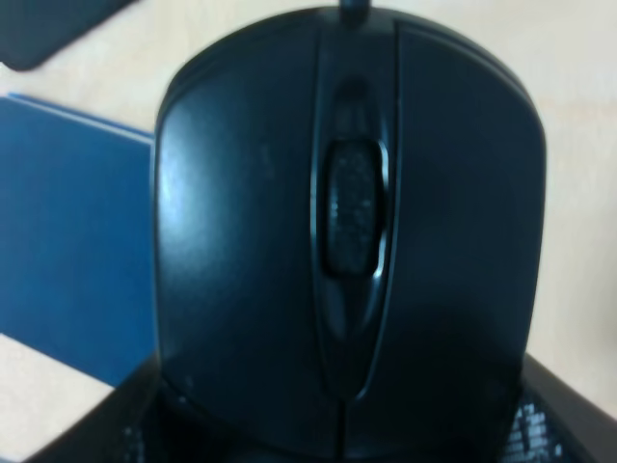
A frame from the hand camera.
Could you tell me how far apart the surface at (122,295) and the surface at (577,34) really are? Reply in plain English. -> Straight-line distance, the surface at (122,295) to the surface at (577,34): 255 mm.
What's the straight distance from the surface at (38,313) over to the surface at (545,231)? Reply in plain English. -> Straight-line distance, the surface at (38,313) to the surface at (545,231): 289 mm.
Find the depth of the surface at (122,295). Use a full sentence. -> As far as I can tell, the surface at (122,295) is 326 mm from the camera.
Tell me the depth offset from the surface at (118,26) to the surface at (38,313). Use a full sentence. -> The surface at (38,313) is farther from the camera than the surface at (118,26) by 64 mm.
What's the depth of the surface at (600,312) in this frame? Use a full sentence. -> The surface at (600,312) appears at a camera distance of 249 mm.
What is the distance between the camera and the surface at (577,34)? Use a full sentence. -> Along the camera's viewing axis, the surface at (577,34) is 220 mm out.
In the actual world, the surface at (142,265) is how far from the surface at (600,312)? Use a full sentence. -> The estimated distance from the surface at (600,312) to the surface at (142,265) is 224 mm.
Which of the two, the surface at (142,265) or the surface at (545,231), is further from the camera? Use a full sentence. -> In this photo, of the surface at (142,265) and the surface at (545,231), the more distant one is the surface at (142,265).
